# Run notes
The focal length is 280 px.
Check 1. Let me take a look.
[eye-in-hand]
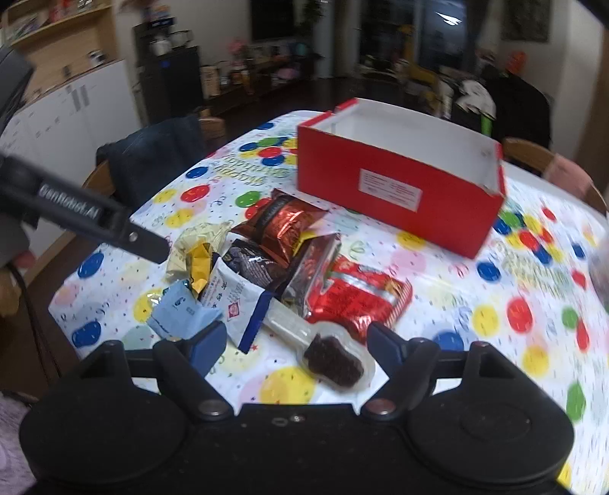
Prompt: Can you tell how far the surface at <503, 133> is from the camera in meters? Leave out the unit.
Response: 1.41

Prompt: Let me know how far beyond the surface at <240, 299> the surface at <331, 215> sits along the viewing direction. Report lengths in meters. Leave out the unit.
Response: 0.13

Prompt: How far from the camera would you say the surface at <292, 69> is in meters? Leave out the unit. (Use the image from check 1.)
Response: 3.35

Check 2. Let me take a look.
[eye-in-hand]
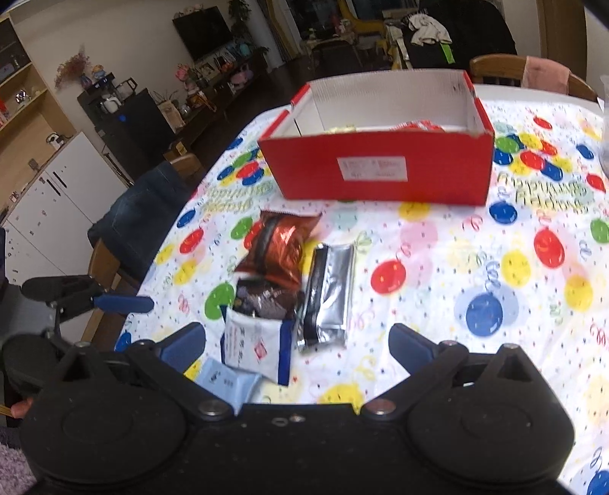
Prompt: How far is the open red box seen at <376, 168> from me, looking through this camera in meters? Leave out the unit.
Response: 0.31

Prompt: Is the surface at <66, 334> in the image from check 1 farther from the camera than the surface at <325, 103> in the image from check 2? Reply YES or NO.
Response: NO

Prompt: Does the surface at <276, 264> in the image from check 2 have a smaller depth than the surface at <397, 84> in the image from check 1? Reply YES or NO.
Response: YES

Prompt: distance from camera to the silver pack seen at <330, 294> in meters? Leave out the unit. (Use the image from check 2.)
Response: 0.27

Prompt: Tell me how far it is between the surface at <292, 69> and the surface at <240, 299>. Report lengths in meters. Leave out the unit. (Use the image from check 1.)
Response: 4.11

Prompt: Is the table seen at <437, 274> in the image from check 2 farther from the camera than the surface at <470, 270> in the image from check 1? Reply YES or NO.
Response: NO

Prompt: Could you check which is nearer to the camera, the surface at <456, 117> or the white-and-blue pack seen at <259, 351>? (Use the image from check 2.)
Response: white-and-blue pack seen at <259, 351>

